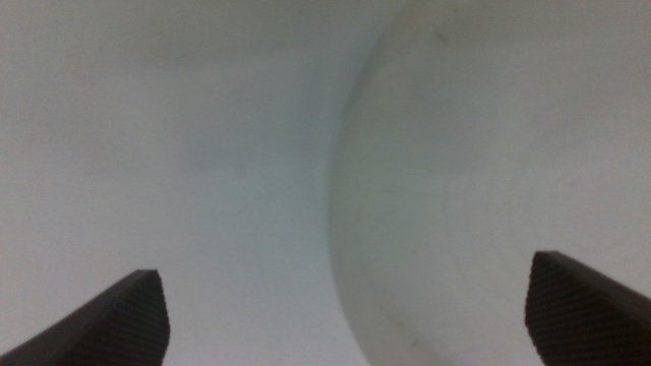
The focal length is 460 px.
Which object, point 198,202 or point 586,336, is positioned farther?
point 198,202

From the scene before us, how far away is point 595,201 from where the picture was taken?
152mm

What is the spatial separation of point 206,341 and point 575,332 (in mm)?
118

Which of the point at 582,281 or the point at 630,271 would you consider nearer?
the point at 582,281

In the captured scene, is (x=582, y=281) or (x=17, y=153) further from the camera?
(x=17, y=153)

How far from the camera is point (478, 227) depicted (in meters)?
0.154

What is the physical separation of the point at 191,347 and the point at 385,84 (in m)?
0.113

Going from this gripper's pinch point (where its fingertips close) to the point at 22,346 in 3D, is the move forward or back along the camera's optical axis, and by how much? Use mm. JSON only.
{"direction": "back", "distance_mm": 36}

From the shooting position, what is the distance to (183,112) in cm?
15.1

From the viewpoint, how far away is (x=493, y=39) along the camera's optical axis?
0.144 m

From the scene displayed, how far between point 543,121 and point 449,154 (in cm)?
3.1

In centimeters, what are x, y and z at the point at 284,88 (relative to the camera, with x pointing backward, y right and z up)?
(-14.9, -1.3, 3.1)

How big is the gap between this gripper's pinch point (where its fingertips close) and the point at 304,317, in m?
0.047

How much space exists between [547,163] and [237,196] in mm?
103

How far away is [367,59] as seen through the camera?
0.147 meters

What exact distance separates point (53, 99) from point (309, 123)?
3.33 inches

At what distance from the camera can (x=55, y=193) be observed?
157mm

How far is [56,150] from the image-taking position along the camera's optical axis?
15.5 cm

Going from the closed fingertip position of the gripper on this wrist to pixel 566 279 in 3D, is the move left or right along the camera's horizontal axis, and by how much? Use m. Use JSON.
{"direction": "right", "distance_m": 0.048}

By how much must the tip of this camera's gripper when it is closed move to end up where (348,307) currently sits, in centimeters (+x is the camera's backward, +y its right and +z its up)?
(-4.2, 0.4, -1.2)

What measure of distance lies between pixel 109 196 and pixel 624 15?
17.6 centimetres

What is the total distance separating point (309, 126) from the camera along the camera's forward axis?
151 mm

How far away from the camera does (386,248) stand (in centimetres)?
15.6

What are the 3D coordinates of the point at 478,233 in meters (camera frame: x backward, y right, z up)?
(-0.155, 0.051, -0.017)

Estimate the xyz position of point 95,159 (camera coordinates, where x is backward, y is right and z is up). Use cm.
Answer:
(-15.5, -7.7, 0.8)
